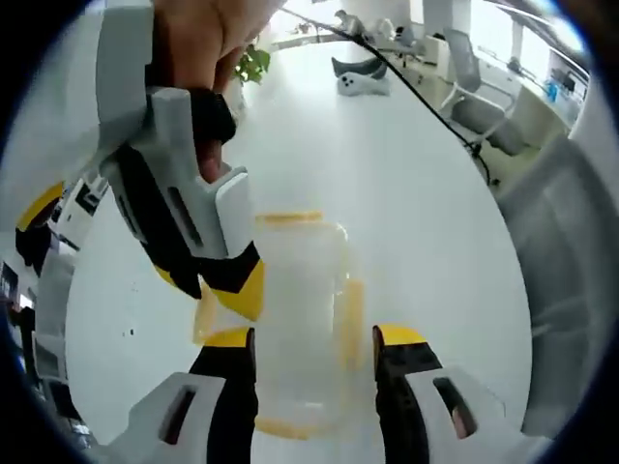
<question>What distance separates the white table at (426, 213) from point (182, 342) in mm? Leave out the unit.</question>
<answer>369</answer>
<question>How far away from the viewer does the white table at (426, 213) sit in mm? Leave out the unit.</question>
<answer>241</answer>
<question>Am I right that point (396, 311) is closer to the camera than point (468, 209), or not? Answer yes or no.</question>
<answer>Yes.</answer>
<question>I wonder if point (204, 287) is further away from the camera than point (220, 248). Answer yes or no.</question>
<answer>Yes.</answer>
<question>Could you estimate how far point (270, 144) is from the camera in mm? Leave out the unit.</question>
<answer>369</answer>
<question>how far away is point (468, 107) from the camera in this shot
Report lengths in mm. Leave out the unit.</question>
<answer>825</answer>
